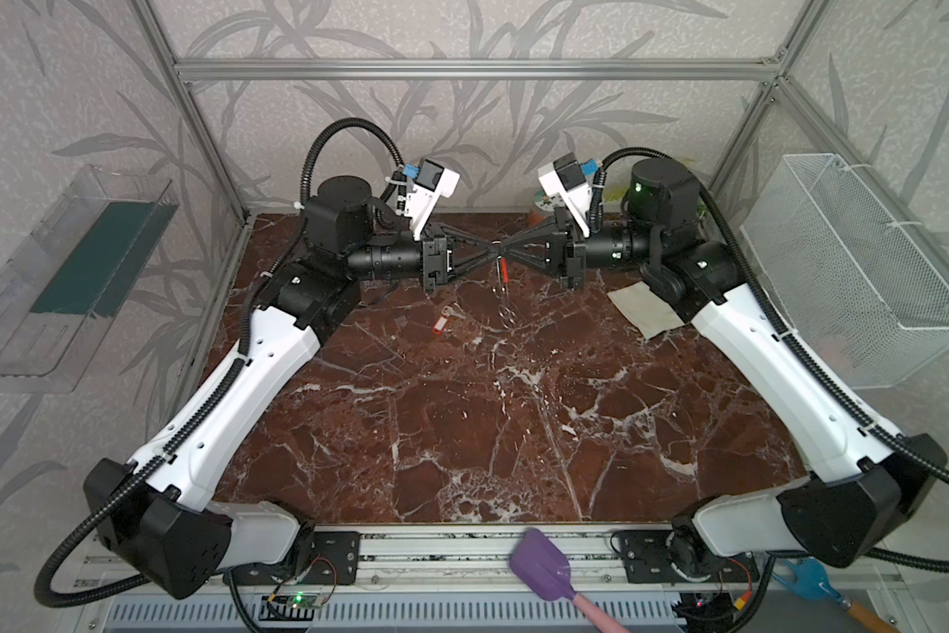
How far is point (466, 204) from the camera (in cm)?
127.4
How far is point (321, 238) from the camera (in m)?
0.511
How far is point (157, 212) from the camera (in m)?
0.740
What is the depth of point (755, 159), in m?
1.093
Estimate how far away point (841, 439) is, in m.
0.413
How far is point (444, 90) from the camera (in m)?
1.037
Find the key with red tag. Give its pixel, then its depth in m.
(447, 312), 1.050 m
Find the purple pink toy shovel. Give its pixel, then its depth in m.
(537, 563), 0.736 m
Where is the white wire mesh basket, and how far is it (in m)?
(877, 306), 0.631 m
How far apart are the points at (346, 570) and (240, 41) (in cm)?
94.8
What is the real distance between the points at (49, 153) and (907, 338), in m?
1.180
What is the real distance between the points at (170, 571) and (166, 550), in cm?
3.1
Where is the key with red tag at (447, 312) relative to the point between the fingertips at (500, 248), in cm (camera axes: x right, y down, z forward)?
-7.1, 13.4, 43.7
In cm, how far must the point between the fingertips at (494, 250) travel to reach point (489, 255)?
1.3
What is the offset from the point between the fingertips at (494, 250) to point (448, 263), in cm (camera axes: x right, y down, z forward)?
-5.8, 1.6, -2.4
